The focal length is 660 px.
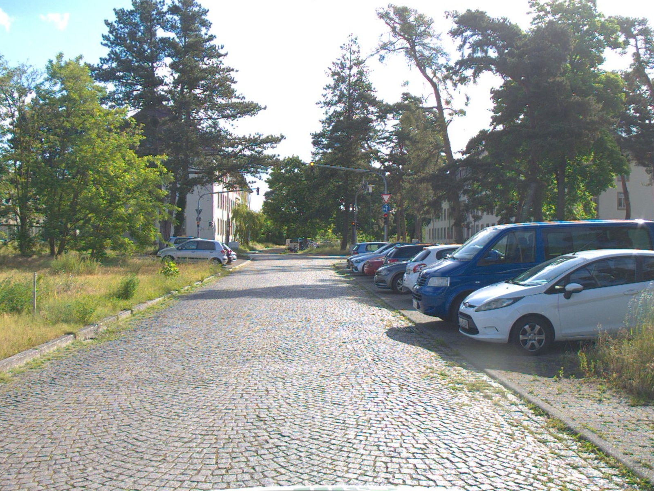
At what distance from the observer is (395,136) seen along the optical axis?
7343 cm

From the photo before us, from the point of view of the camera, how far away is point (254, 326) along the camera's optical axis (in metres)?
11.9

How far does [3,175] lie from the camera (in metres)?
31.1

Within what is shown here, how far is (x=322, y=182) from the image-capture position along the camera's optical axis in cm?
7840

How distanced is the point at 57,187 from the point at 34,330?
2206 centimetres

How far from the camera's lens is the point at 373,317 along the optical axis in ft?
45.4

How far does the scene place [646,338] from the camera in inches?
313

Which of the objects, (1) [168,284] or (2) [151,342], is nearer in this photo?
(2) [151,342]

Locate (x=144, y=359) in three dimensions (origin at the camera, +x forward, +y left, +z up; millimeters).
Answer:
(8621, 2394, -1422)

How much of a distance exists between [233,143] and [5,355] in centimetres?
4934

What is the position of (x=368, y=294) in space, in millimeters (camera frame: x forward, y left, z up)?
(20102, -1252, -1432)

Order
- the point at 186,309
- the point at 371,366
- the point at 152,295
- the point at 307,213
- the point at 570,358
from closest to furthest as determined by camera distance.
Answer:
the point at 371,366 < the point at 570,358 < the point at 186,309 < the point at 152,295 < the point at 307,213

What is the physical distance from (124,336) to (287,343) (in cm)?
308

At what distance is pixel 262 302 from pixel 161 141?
38.0 meters

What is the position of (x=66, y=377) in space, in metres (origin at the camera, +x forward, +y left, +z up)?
(7.51, 2.99, -1.45)

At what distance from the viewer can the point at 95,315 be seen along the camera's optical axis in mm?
12216

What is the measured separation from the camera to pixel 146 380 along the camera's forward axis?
23.9 ft

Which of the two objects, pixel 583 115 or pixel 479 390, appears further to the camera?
pixel 583 115

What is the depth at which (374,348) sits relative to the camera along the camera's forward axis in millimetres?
9707

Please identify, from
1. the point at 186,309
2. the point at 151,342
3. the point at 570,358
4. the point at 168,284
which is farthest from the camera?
the point at 168,284

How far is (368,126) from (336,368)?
223ft

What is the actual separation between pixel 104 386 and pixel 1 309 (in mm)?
5297

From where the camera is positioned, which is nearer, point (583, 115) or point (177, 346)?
point (177, 346)
